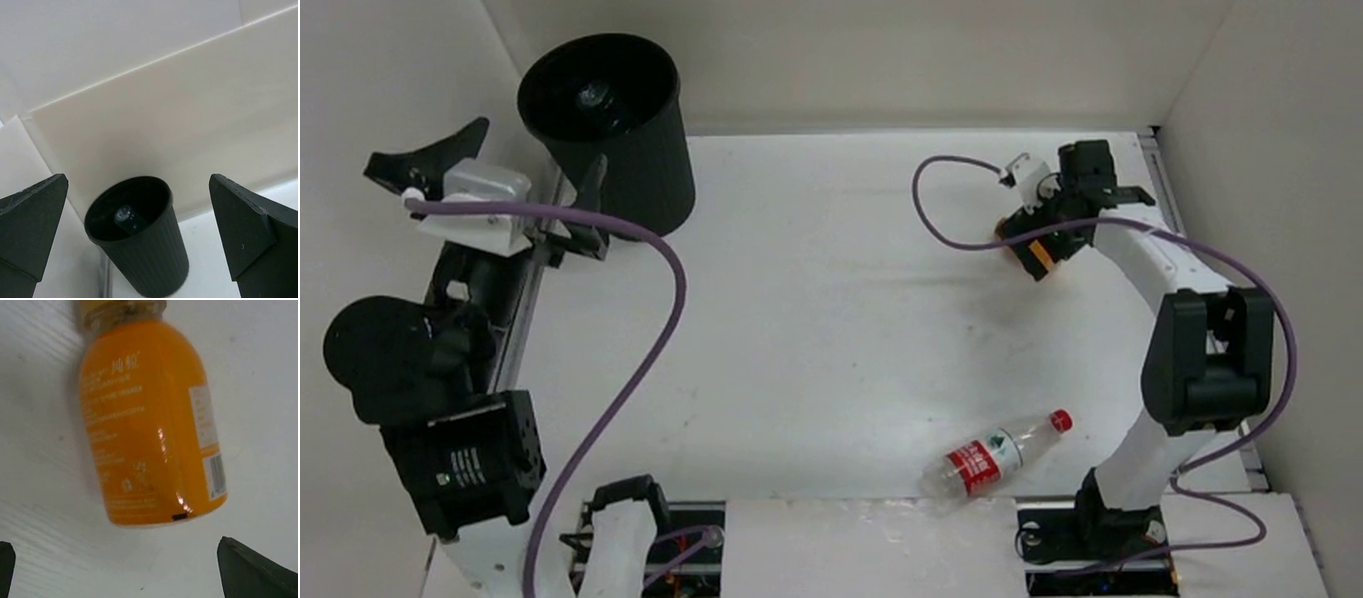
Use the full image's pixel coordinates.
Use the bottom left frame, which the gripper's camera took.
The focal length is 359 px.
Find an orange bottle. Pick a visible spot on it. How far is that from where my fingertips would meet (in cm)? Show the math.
Where the fingertips would meet: pixel (114, 548), depth ≈ 14.9 cm
Orange bottle: pixel (148, 418), depth ≈ 15.4 cm
Forward = object depth - fingertip depth = 15.4 - 14.9 = 0.5 cm
Right of the fingertips ≈ 1.4 cm
Down from the fingertips ≈ -5.5 cm
Straight-line distance = √(forward² + right² + down²) = √(0.5² + 1.4² + (-5.5)²) = 5.7 cm
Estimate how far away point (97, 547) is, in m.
0.24
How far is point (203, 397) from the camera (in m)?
0.16
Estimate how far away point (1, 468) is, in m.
0.21
